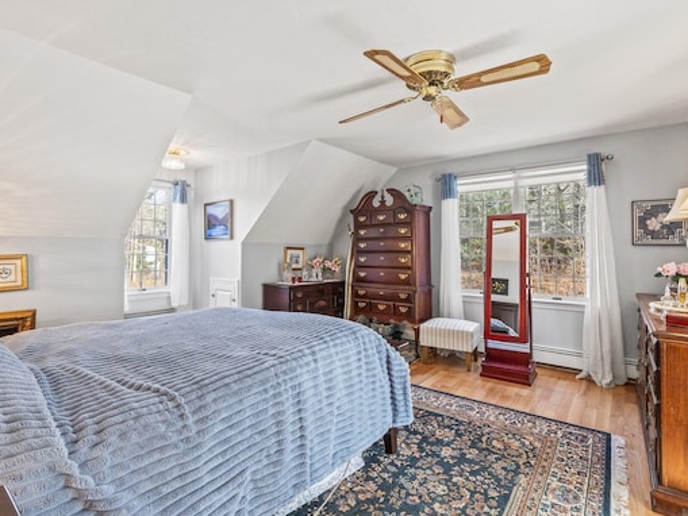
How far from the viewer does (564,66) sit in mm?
2298

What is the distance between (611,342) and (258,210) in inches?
156

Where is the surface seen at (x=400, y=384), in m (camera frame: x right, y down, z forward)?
(0.36, 0.79, 2.33)

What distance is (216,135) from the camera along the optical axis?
3.74 meters

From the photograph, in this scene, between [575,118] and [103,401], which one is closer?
[103,401]

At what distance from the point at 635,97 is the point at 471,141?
4.70 ft

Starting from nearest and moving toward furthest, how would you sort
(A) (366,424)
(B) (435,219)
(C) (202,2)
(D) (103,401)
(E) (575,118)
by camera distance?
(D) (103,401) < (C) (202,2) < (A) (366,424) < (E) (575,118) < (B) (435,219)

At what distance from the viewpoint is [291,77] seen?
98.1 inches

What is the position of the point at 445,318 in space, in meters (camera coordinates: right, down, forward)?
(1.23, 0.73, 4.47)

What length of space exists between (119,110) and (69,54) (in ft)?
1.73

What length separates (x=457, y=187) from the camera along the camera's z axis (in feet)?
15.0

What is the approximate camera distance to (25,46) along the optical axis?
212 cm

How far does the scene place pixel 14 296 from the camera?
10.9 ft

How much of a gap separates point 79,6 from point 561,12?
90.9 inches

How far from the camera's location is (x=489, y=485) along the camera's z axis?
2033mm

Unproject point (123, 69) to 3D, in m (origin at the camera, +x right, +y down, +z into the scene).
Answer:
(-1.39, -1.19, 2.42)

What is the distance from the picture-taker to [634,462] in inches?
86.9

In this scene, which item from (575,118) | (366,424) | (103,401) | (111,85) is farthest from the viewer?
(575,118)

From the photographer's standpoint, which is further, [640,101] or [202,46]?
[640,101]

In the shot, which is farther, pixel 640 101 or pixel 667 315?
pixel 640 101

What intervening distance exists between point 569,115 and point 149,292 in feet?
16.7

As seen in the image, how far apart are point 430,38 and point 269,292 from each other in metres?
3.57

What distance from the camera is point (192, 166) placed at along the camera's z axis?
509 centimetres
